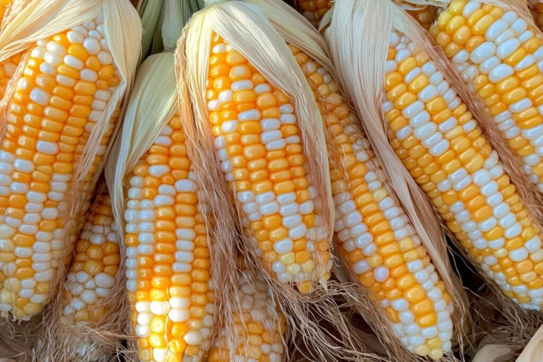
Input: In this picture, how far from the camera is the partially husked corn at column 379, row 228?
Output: Depth: 379 millimeters.
